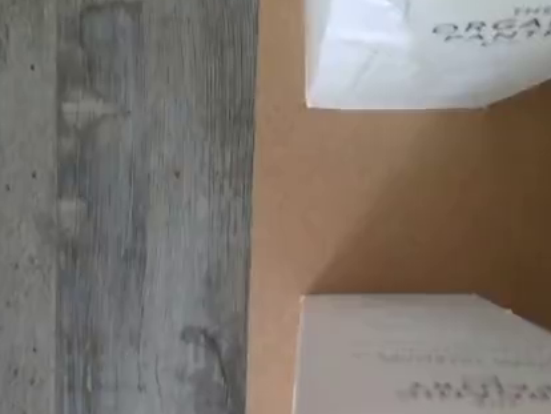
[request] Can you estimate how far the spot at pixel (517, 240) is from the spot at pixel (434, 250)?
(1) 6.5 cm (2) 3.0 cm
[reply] 2
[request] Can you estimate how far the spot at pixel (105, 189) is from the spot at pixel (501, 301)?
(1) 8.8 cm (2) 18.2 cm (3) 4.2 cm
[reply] 2
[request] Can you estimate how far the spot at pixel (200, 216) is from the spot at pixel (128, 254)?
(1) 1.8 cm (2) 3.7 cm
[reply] 2
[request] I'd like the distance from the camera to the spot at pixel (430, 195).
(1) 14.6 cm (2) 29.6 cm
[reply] 2
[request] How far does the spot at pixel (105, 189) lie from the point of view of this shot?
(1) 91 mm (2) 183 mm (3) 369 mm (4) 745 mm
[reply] 3
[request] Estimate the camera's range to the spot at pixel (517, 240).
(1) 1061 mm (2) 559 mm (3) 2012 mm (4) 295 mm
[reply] 4
